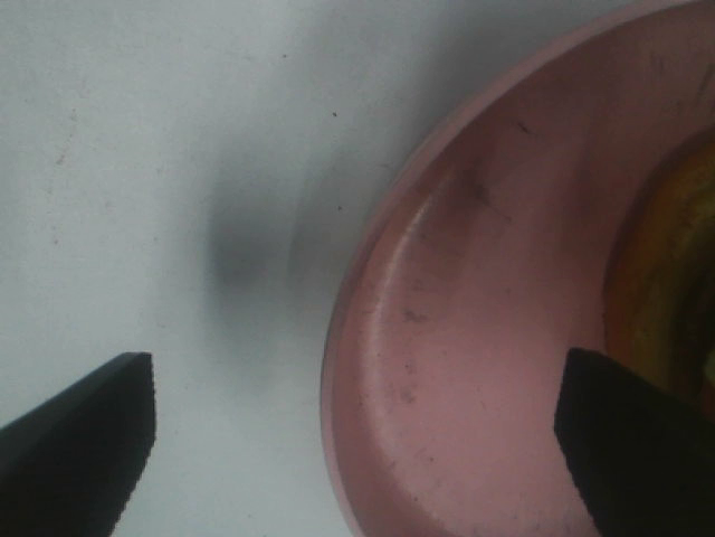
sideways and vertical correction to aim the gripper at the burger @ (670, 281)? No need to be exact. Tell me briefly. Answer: Move the gripper 0.08 meters right and 0.01 meters up.
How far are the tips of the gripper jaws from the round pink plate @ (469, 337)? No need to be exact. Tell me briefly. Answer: It's 0.05 meters.
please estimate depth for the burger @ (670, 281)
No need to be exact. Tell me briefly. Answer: That's 0.15 meters.
